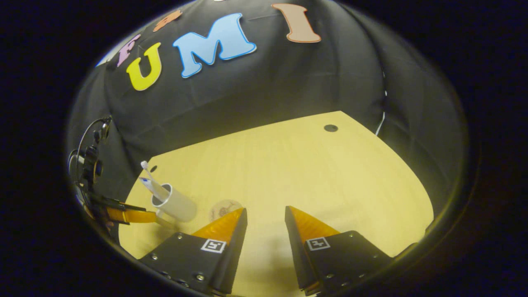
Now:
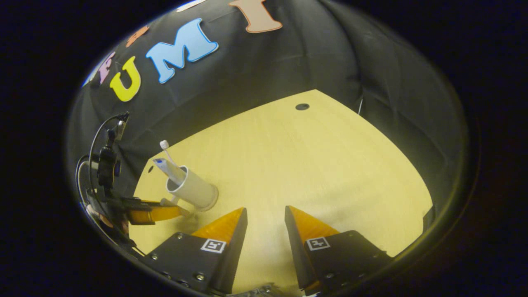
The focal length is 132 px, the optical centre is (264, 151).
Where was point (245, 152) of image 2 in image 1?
[269, 168]
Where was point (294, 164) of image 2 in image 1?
[325, 187]
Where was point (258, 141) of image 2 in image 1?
[284, 157]
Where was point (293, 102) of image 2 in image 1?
[320, 121]
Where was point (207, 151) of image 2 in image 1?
[223, 159]
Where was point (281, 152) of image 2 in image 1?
[310, 172]
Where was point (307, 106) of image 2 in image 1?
[336, 128]
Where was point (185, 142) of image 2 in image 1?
[196, 146]
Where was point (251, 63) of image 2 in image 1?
[285, 74]
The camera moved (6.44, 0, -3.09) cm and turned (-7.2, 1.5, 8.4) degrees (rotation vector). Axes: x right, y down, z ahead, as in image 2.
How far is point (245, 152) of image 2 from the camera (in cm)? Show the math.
In image 1: (269, 168)
Lens distortion: small
Without the rotation = (269, 168) rotated by (7.2, -1.5, -8.4) degrees = (267, 151)
Parallax in x = 267 − 245 = 22 px
Pixels from centre = 267 − 264 = 3 px
Depth = (focal length × move right − pixels from centre × move ahead) / parallax = (132 × 6.44 − 3 × (-3.09)) / 22 = (850.08 − (-9.27)) / 22 = 859.35 / 22 = 39.1 cm
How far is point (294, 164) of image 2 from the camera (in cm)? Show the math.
In image 1: (325, 187)
Lens distortion: too large to triangulate
Depth by eye ≈ 30.0 cm
